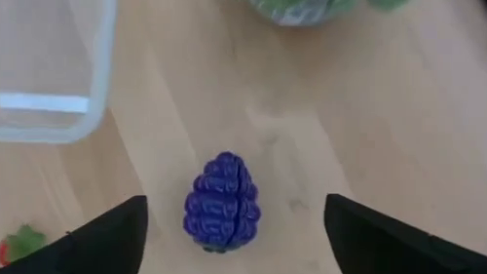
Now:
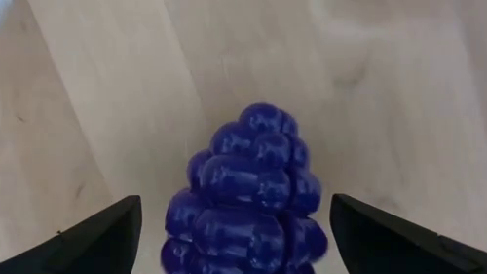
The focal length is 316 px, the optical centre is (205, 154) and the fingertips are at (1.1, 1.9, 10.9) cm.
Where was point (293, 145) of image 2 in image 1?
[239, 167]
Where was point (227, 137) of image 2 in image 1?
[210, 165]
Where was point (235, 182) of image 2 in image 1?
[214, 183]
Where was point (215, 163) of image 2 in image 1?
[205, 176]
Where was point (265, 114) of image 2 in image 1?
[227, 156]
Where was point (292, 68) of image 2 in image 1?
[240, 138]
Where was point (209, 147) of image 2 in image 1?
[202, 172]
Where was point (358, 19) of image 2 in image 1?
[270, 114]
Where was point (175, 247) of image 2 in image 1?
[189, 218]
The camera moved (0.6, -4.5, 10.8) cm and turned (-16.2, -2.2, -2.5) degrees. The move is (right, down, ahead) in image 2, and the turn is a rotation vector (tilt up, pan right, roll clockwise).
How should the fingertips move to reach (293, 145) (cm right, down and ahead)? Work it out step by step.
In image 1: (239, 167)
Lens distortion: small
With the camera's turn undone = (239, 167) rotated by (16.2, 2.2, 2.5) degrees = (254, 78)
Shift in y = 78 - 145 = -67 px
Pixels from centre = 78 - 154 = -76 px
Depth = (focal length · move down - pixels from centre · move ahead) / shift = (316 · (-4.5) - (-76) · 10.8) / (-67) = (-1422 - (-820.8)) / (-67) = -601.2 / (-67) = 9.0 cm
Right of the camera = (x - centre x) · depth / focal length = (293 - 205) · 9.0 / 316 = 2.5 cm
Down from the camera = (y - centre y) · depth / focal length = (145 - 154) · 9.0 / 316 = -0.3 cm
From the fingertips = (right, down, depth) - fingertips = (2.5, -0.3, 9.0) - (1.1, 1.9, 10.9) = (1.4, -2.2, -1.9) cm
Would the fingertips close on that exact spot? no
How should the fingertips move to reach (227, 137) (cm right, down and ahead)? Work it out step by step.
In image 1: (210, 165)
Lens distortion: small
With the camera's turn undone = (210, 165) rotated by (16.2, 2.2, 2.5) degrees = (224, 74)
Shift in y = 74 - 137 = -63 px
Pixels from centre = 74 - 154 = -80 px
Depth = (focal length · move down - pixels from centre · move ahead) / shift = (316 · (-4.5) - (-80) · 10.8) / (-63) = (-1422 - (-864)) / (-63) = -558 / (-63) = 8.9 cm
Right of the camera = (x - centre x) · depth / focal length = (227 - 205) · 8.9 / 316 = 0.6 cm
Down from the camera = (y - centre y) · depth / focal length = (137 - 154) · 8.9 / 316 = -0.5 cm
From the fingertips = (right, down, depth) - fingertips = (0.6, -0.5, 8.9) - (1.1, 1.9, 10.9) = (-0.5, -2.4, -2.0) cm
Would the fingertips close on that exact spot? no
